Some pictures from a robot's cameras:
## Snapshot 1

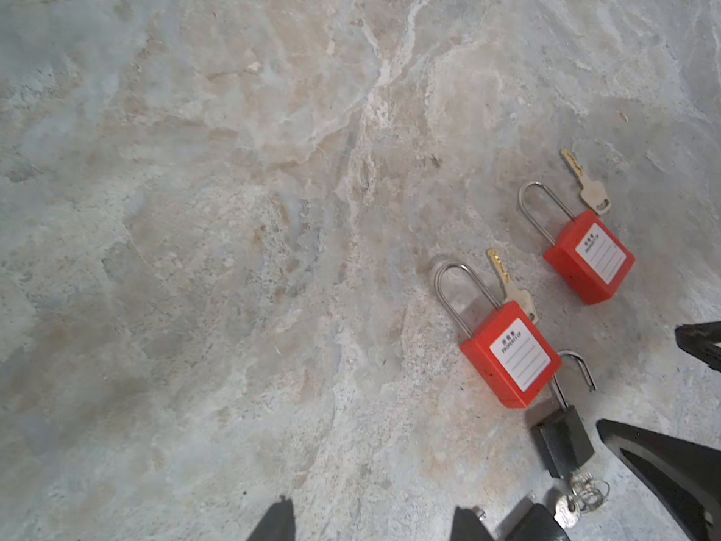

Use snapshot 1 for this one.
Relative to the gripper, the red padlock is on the right.
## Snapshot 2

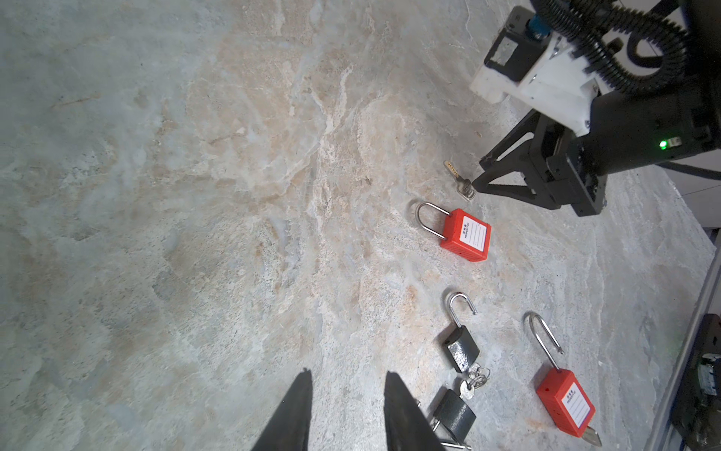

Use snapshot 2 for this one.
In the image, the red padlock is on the right.
